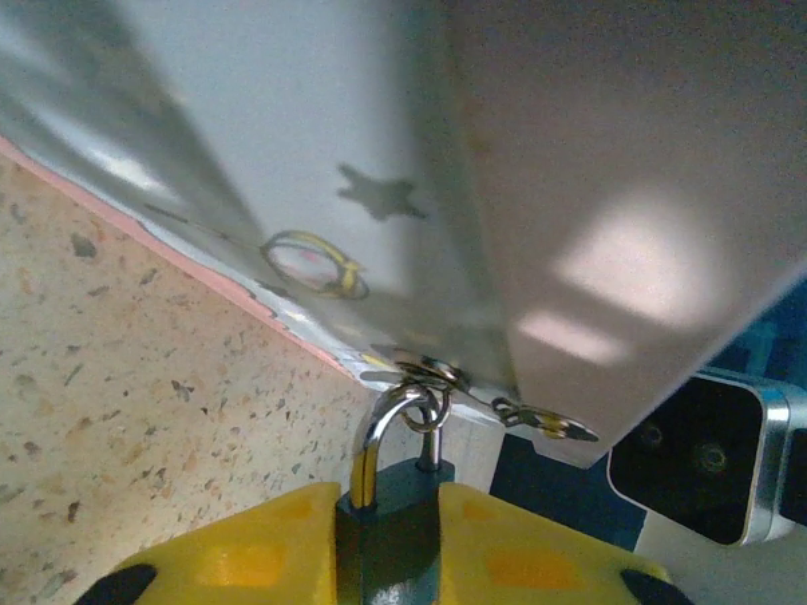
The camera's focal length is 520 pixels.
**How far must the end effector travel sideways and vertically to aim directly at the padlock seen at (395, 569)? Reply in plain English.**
For a straight-on approach to the padlock seen at (395, 569), shift the end effector 0.2 cm to the right and 0.4 cm down.

